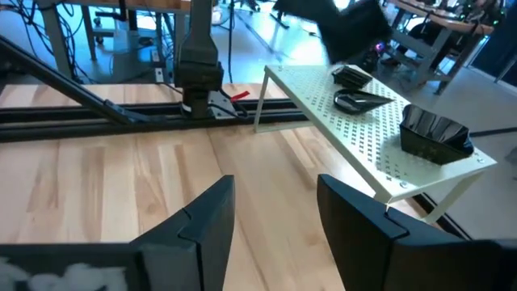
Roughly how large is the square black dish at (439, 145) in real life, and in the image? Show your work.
Physical size ≈ 8.8 cm
Edges: (400, 124), (471, 152)
Apparent size = sqrt((471 - 400)^2 + (152 - 124)^2) = 76 px
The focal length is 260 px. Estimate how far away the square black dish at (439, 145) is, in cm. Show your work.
Distance from the camera = focal length * physical size / apparent size = 260 * 8.8 / 76 = 30.1 cm
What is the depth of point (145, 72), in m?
2.13
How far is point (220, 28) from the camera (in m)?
3.49
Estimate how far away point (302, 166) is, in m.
0.52
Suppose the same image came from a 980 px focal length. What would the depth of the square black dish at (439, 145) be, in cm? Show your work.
Distance from the camera = focal length * physical size / apparent size = 980 * 8.8 / 76 = 113.5 cm
